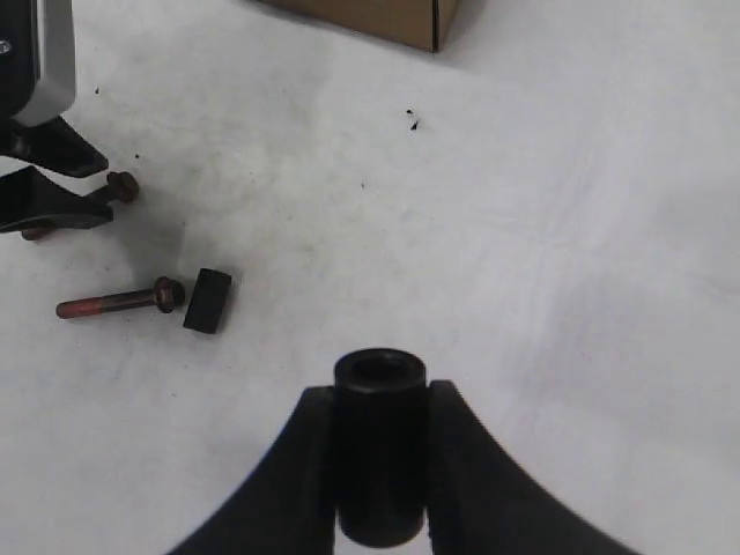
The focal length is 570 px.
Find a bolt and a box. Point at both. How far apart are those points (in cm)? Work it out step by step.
Bolt: pixel (165, 295), depth ≈ 31.5 cm
Box: pixel (420, 23), depth ≈ 32.3 cm
Offset across the image ≈ 20.8 cm
Depth offset = 32.3 - 31.5 = 0.8 cm
Straight-line distance = √(offset across the image² + depth offset²) = √(20.8² + 0.8²) = 20.8 cm
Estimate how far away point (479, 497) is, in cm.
7.2
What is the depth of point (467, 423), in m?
0.092
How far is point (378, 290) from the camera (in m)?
0.313
